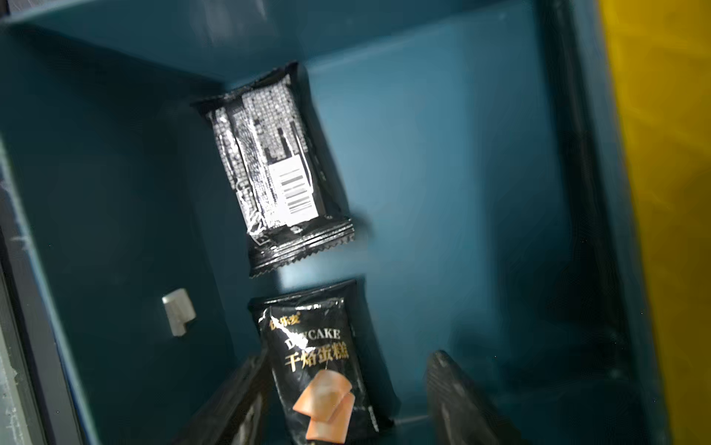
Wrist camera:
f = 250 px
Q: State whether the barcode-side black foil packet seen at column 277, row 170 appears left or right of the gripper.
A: left
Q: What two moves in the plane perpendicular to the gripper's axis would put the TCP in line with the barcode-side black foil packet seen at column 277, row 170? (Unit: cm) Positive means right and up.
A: (-3.4, 5.6)
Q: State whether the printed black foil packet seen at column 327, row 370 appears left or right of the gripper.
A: left
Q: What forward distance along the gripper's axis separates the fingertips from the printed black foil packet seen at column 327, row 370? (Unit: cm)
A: 1.4
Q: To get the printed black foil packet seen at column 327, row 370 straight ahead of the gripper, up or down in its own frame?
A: down
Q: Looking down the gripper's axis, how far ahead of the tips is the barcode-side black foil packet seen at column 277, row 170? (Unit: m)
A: 0.050
